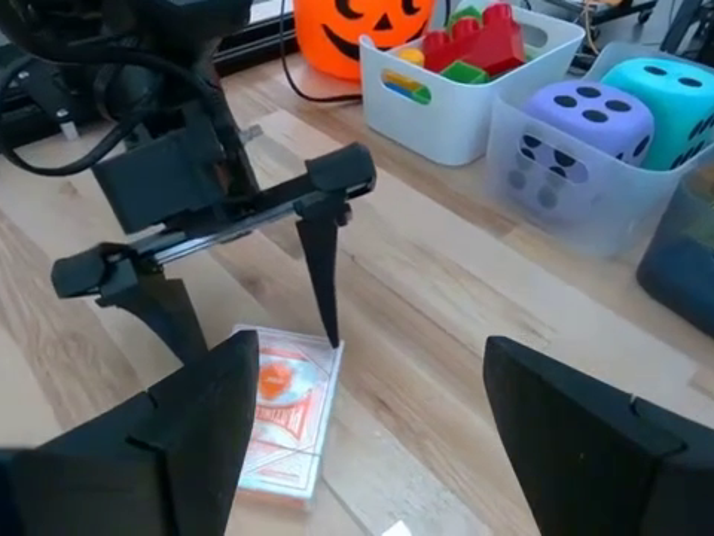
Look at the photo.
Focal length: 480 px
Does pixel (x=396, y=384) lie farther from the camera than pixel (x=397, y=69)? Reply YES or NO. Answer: NO.
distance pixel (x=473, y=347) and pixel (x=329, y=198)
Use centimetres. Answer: Around 13.6 centimetres.
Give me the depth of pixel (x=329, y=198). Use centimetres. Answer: Around 24.5 centimetres.
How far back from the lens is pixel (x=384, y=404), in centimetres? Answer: Around 27.6 centimetres.
